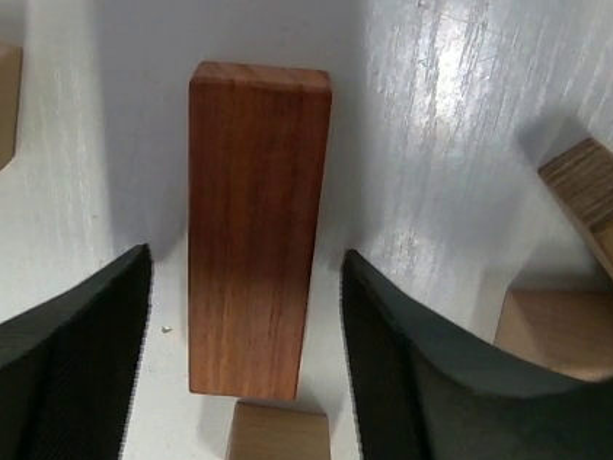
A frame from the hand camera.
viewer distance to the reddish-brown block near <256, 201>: 13 centimeters.
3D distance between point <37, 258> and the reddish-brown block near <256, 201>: 7 centimeters.
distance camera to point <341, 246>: 15 centimeters.
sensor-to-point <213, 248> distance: 13 centimeters.
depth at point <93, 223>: 15 centimeters.
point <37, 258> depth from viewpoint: 15 centimeters.
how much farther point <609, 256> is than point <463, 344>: 3 centimeters.
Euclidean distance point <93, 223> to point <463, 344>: 10 centimeters.
